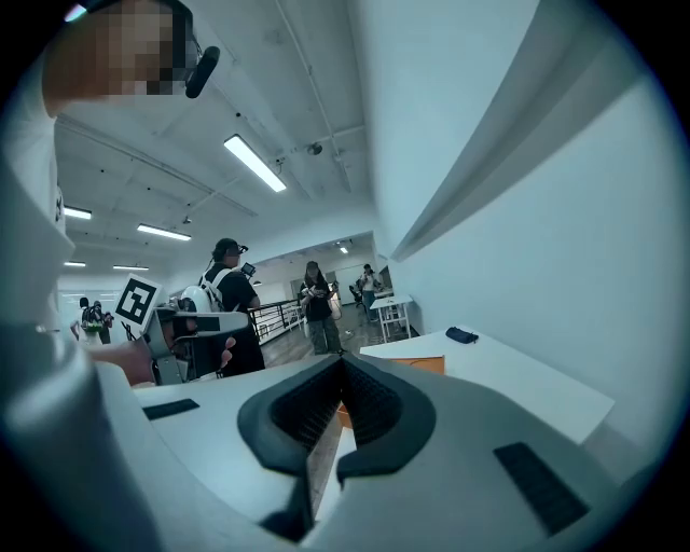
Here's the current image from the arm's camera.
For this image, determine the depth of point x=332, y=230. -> 10.9 feet.
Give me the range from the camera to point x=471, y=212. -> 2.3 feet.
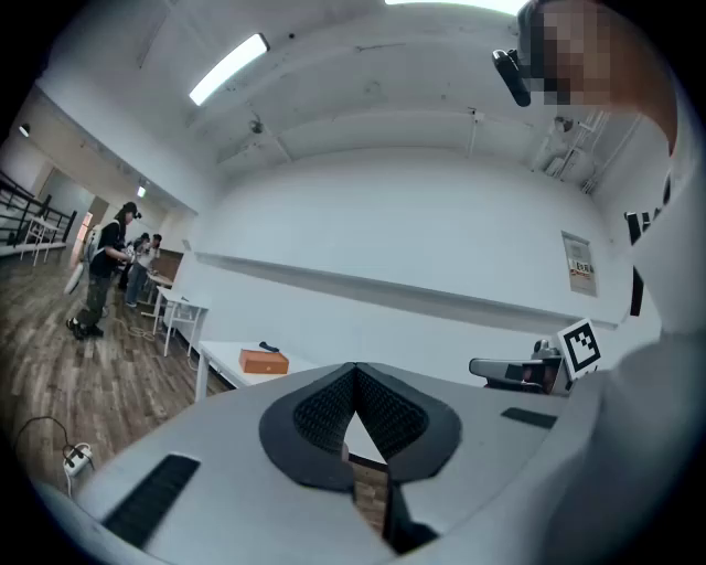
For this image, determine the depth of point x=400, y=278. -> 3.8 feet.
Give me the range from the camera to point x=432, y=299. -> 3.9 feet.
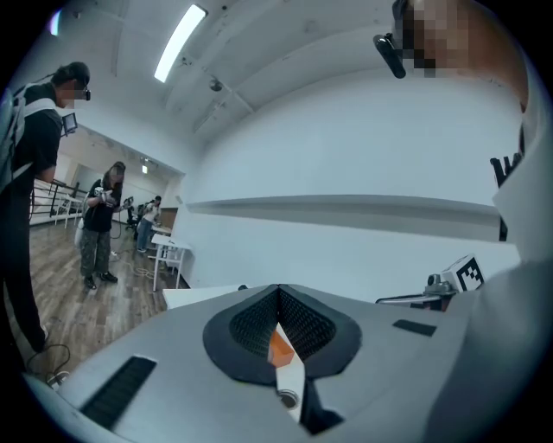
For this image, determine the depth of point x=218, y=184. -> 5.3 feet.
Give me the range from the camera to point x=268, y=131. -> 4.3 feet.
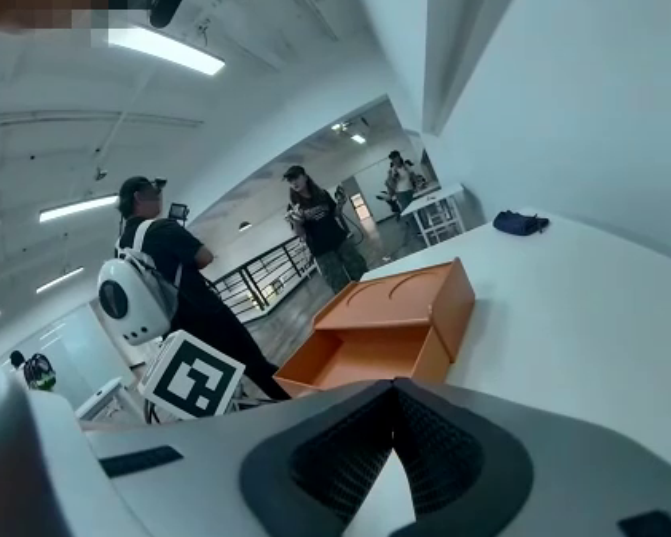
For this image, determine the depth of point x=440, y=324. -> 0.8 feet.
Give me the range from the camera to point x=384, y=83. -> 8.0 feet.
